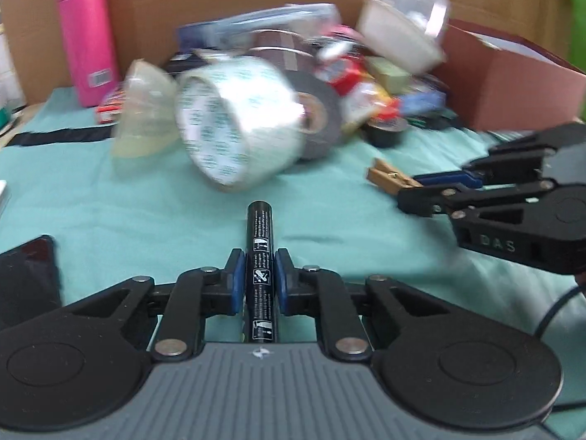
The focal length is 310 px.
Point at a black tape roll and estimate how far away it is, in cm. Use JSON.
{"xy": [321, 103], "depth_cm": 24.7}
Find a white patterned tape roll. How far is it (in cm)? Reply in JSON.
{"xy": [238, 110], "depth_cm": 17.3}
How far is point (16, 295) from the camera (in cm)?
13.3
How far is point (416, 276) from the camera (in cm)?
15.3
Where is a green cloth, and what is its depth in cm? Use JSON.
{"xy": [151, 216], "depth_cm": 20.2}
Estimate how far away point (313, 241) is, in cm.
18.2
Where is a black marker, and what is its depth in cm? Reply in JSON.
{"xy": [261, 328], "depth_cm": 10.6}
